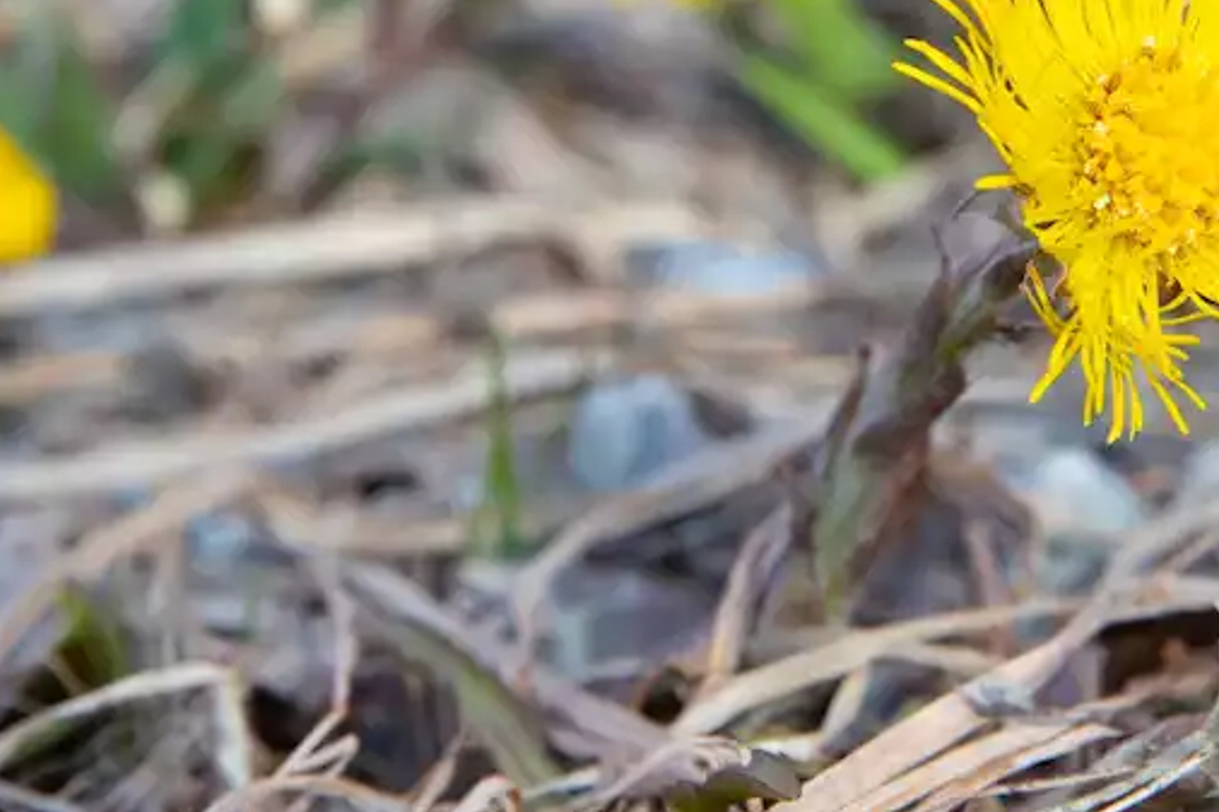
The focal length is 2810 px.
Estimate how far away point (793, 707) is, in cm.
14.7
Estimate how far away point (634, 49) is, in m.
0.212
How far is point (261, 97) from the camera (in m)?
0.194
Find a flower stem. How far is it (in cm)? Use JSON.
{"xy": [899, 420], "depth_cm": 13.8}
